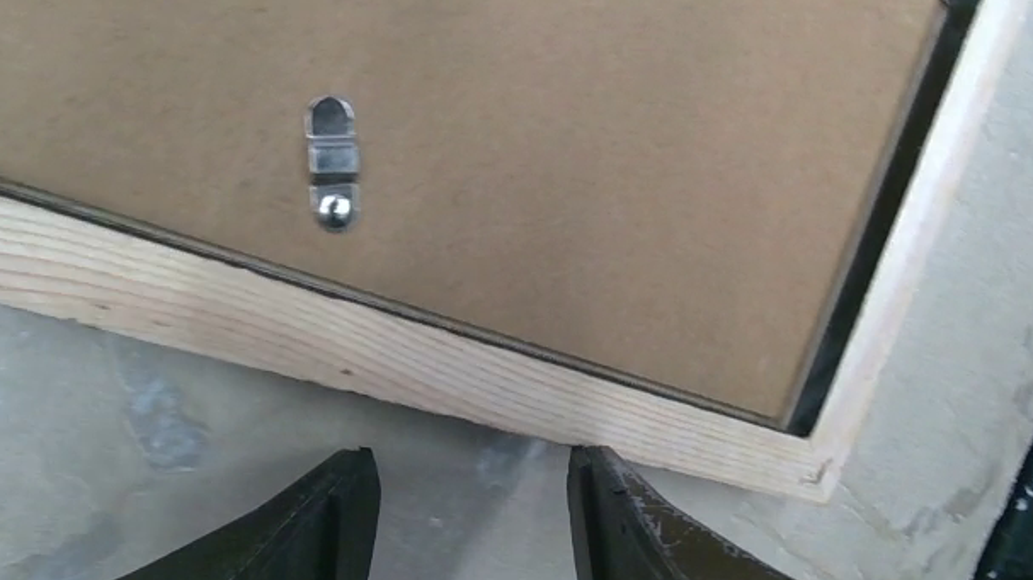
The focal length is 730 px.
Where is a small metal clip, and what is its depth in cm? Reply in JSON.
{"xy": [331, 114], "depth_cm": 12.6}
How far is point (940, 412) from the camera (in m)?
0.215
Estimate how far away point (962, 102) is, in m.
0.171
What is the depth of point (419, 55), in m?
0.129
